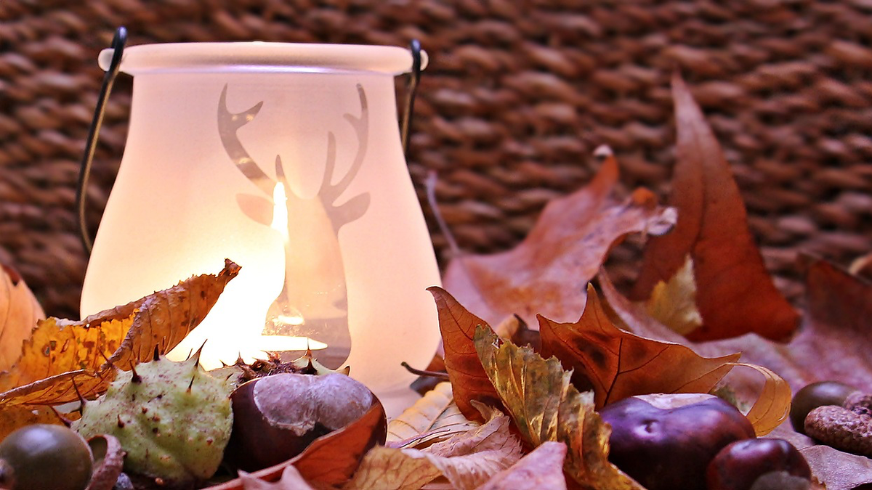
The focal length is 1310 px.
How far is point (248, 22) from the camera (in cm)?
45.8
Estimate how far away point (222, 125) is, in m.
0.309
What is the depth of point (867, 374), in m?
0.365
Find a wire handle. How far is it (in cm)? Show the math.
Pixel: (102, 111)
Endpoints: (86, 142), (418, 79)
Apparent size = √((418 - 86)² + (142 - 79)²) = 338 px
True size ≈ 8.9 cm
Depth = focal length · true size / apparent size = 1310 · 8.9 / 338 = 34.5 cm
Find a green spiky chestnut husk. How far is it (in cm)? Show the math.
Pixel: (164, 419)
Endpoints: (86, 406), (230, 430)
Apparent size = √((230 - 86)² + (430 - 406)²) = 146 px
True size ≈ 2.9 cm
Depth = focal length · true size / apparent size = 1310 · 2.9 / 146 = 26.0 cm
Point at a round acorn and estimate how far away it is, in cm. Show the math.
Pixel: (816, 400)
Endpoints: (790, 416), (849, 385)
Apparent size = √((849 - 790)² + (416 - 385)²) = 67 px
True size ≈ 1.6 cm
Depth = focal length · true size / apparent size = 1310 · 1.6 / 67 = 31.3 cm
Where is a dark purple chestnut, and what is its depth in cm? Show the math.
Pixel: (291, 415)
Endpoints: (224, 450), (367, 389)
Apparent size = √((367 - 224)² + (450 - 389)²) = 155 px
True size ≈ 3.1 cm
Depth = focal length · true size / apparent size = 1310 · 3.1 / 155 = 26.2 cm
